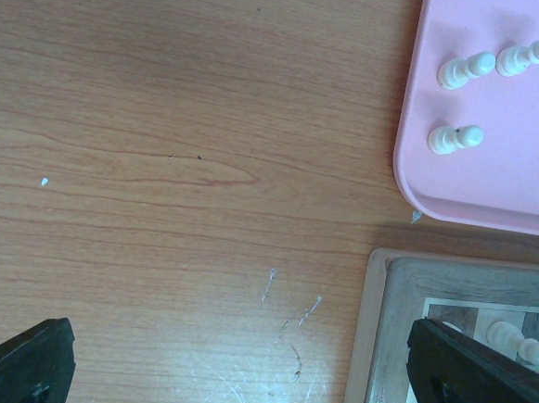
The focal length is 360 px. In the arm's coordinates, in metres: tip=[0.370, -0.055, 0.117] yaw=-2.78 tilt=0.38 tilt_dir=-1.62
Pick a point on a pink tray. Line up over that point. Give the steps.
Pink tray: at (484, 185)
Where the gripper would land: (211, 259)
Error right in the image ≈ 0.163 m
Error up in the image ≈ 0.040 m
Image right, in the arm's axes = (cos(yaw), sin(yaw)) = (cos(-2.78), sin(-2.78)) = (-0.935, -0.354)
Image up, in the arm's axes = (-sin(yaw), cos(yaw)) = (0.354, -0.935)
Move = error right × image right + error up × image up = 0.163 × (-0.935, -0.354) + 0.040 × (0.354, -0.935) = (-0.138, -0.095) m
Goal = tip + move = (0.370, -0.055) + (-0.138, -0.095) = (0.232, -0.150) m
Length of the move = √((-0.138)² + (-0.095)²) = 0.168 m
Lined up before moving (within 0.02 m)? 0.168 ≥ 0.02, so no
